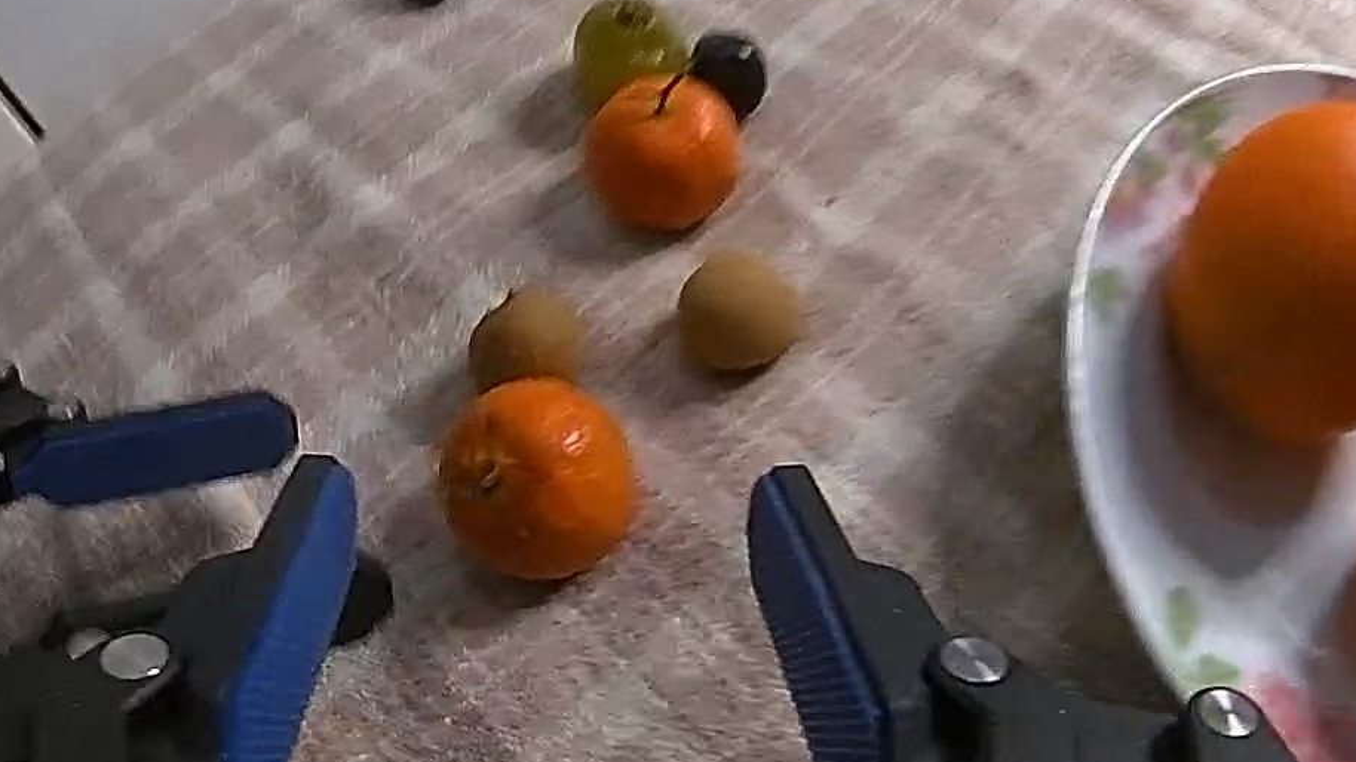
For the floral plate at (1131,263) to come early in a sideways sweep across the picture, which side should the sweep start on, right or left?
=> Right
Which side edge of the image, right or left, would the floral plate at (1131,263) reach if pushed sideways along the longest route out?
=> Left
